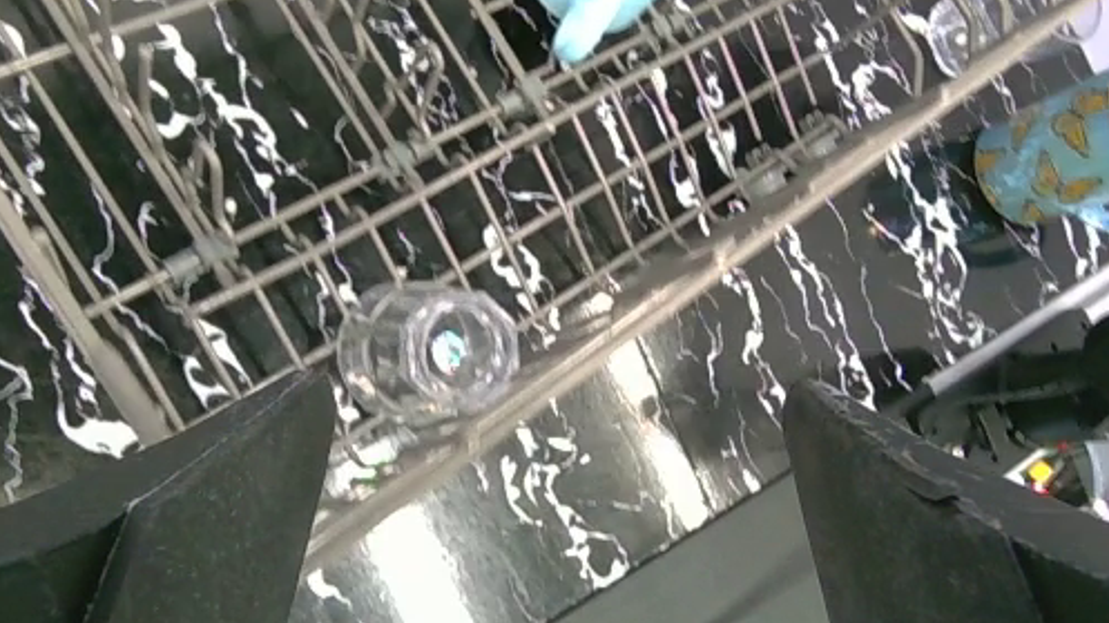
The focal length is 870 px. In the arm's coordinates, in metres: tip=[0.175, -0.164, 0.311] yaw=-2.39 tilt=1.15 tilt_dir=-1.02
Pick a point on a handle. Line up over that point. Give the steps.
Handle: pixel (594, 12)
Going straight down, the gripper lands at: (314, 457)
Gap right in the image: about 0.106 m
Gap up in the image: about 0.216 m
Image right, in the arm's axes = (cos(yaw), sin(yaw)) = (cos(-2.39), sin(-2.39)) = (-0.731, -0.683)
Image up, in the arm's axes = (-sin(yaw), cos(yaw)) = (0.683, -0.731)
Move = gap right * image right + gap up * image up = 0.106 * (-0.731, -0.683) + 0.216 * (0.683, -0.731) = (0.070, -0.230) m
New position = tip + move = (0.175, -0.164) + (0.070, -0.230) = (0.245, -0.394) m
Distance to move = sqrt(0.070^2 + (-0.230)^2) = 0.240 m
Lined up already (within 0.02 m)? 0.240 >= 0.02, so no
